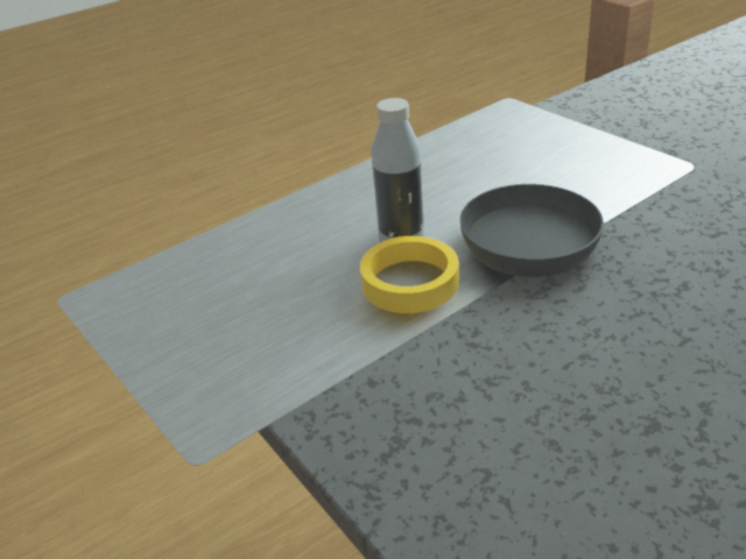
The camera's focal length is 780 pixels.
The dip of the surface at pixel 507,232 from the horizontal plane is 0 deg.
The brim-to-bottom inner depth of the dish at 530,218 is 2.3cm.
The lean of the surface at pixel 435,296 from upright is 0 deg.
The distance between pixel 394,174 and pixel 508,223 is 14.9cm.
